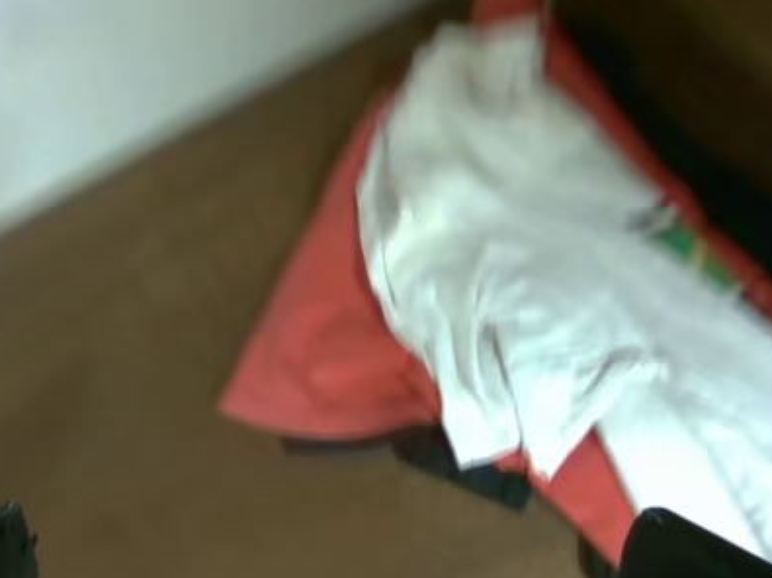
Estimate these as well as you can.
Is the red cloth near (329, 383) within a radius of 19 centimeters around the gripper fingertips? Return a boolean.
False
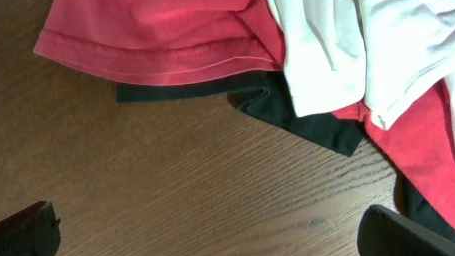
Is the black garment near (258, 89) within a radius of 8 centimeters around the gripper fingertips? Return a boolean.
False
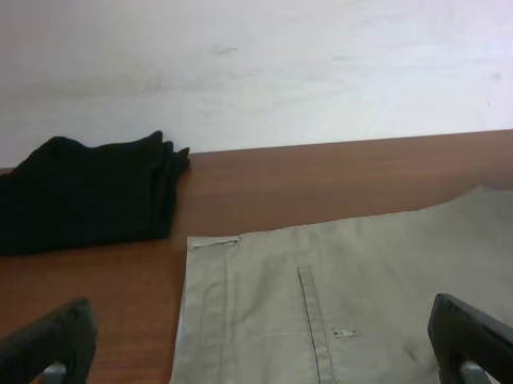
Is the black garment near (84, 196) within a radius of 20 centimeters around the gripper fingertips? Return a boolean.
False
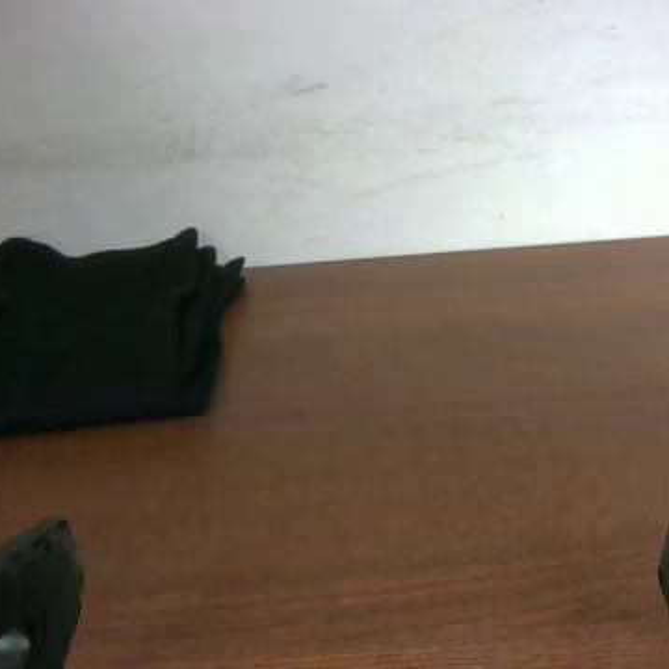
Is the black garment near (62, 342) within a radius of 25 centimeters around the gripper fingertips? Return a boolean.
False
